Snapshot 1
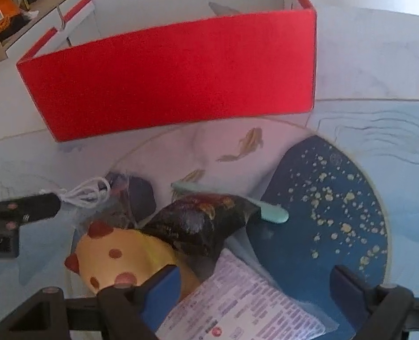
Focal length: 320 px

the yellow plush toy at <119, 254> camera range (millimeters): 149
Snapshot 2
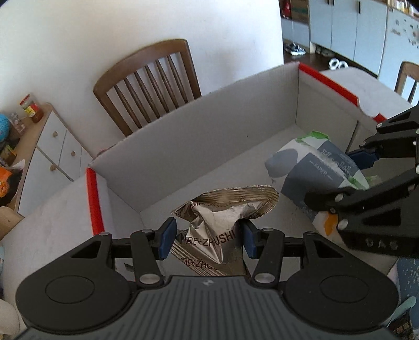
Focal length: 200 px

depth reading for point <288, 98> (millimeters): 231
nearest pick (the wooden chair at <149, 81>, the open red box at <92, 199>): open red box
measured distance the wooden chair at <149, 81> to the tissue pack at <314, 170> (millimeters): 841
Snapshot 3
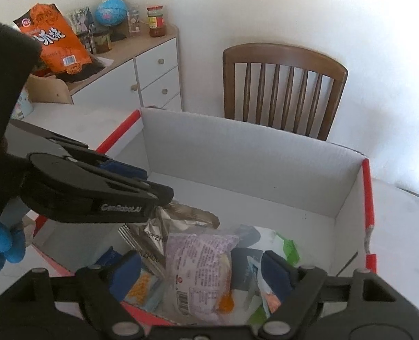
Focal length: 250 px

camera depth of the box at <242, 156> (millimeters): 298
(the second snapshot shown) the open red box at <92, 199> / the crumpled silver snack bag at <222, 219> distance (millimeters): 110
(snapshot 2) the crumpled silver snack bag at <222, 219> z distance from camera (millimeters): 132
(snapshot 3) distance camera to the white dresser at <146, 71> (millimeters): 849
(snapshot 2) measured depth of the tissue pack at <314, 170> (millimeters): 144
